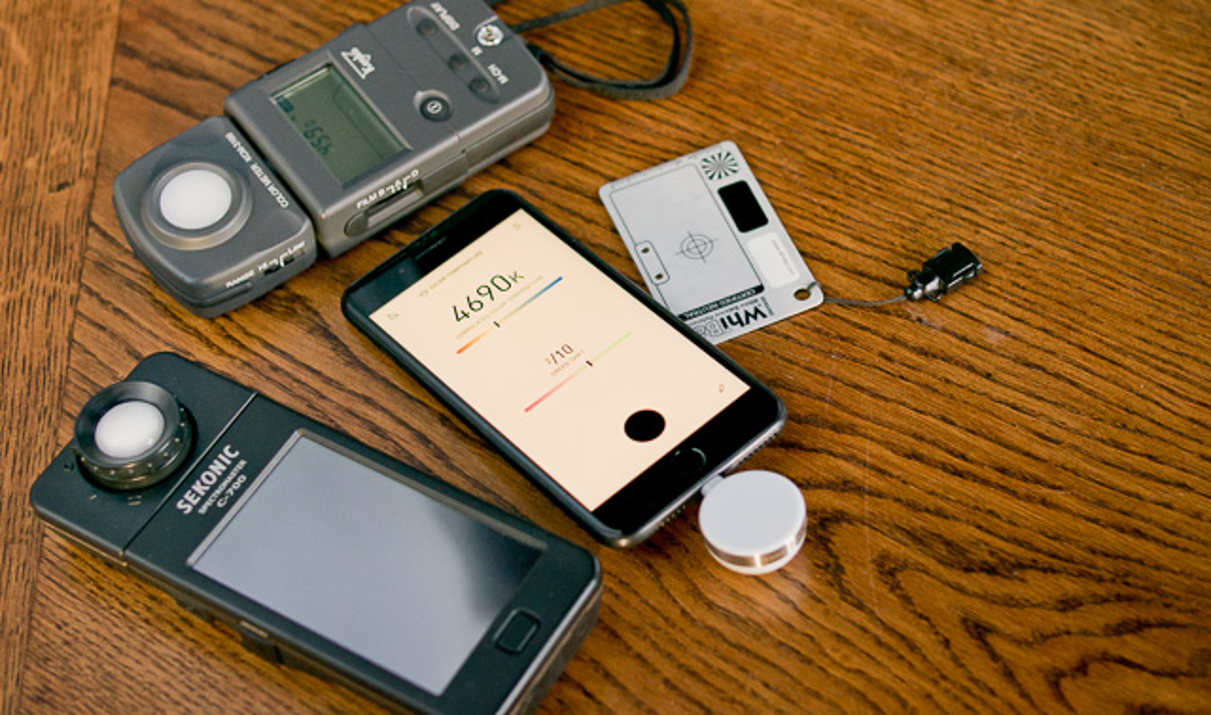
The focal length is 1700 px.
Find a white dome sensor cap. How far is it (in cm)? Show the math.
Pixel: (754, 521)
Opposite edges: (699, 517), (807, 526)
Size in pixels = √((807 − 699)² + (526 − 517)²) = 108 px
True size ≈ 3.4 cm
Depth = focal length × true size ÷ size in pixels = 1700 × 3.4 ÷ 108 = 53.5 cm
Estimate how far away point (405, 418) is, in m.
0.56
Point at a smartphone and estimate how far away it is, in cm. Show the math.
Pixel: (562, 366)
Opposite edges: (396, 256), (721, 471)
Size in pixels = √((721 − 396)² + (471 − 256)²) = 390 px
True size ≈ 12.8 cm
Depth = focal length × true size ÷ size in pixels = 1700 × 12.8 ÷ 390 = 55.8 cm
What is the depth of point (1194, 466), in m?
0.55
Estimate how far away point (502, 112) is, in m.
0.59
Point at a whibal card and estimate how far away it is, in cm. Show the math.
Pixel: (712, 243)
Opposite edges: (632, 174), (788, 316)
Size in pixels = √((788 − 632)² + (316 − 174)²) = 211 px
True size ≈ 7.3 cm
Depth = focal length × true size ÷ size in pixels = 1700 × 7.3 ÷ 211 = 58.8 cm
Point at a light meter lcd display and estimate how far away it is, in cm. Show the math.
Pixel: (368, 560)
Opposite edges: (228, 515), (500, 610)
Size in pixels = √((500 − 228)² + (610 − 515)²) = 288 px
True size ≈ 8.8 cm
Depth = focal length × true size ÷ size in pixels = 1700 × 8.8 ÷ 288 = 51.9 cm
